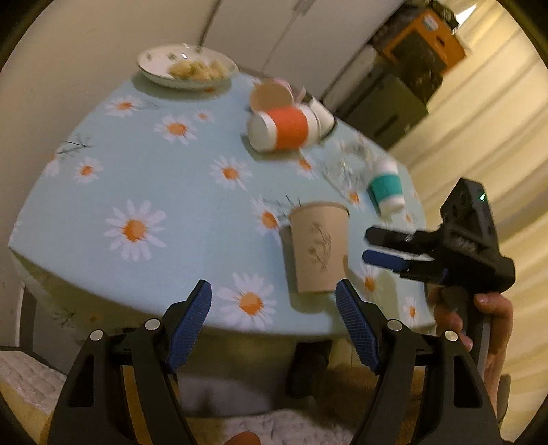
the surface at (252, 242) depth:
0.227 m
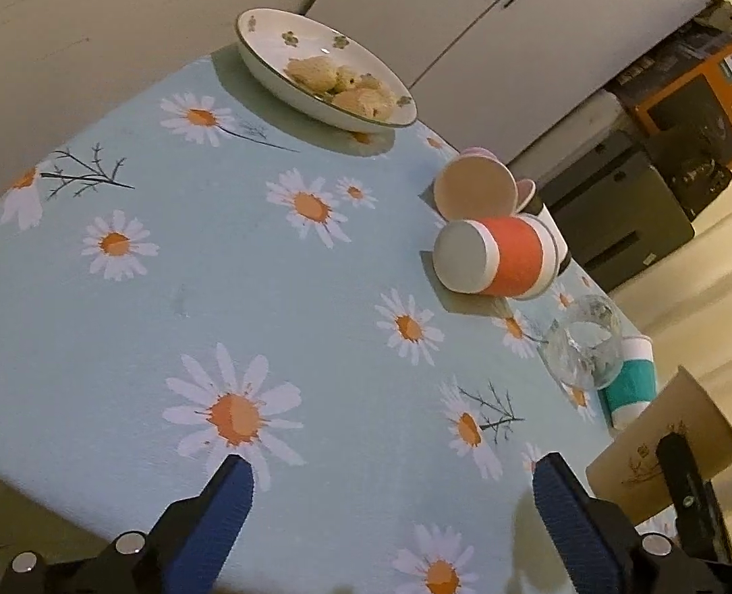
the surface at (465, 64) depth:
1.372 m
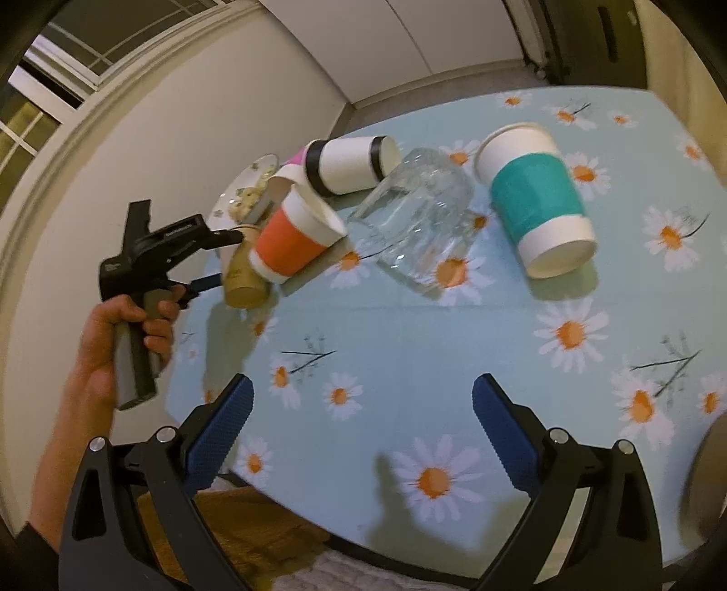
the surface at (326, 232) depth:
0.261 m
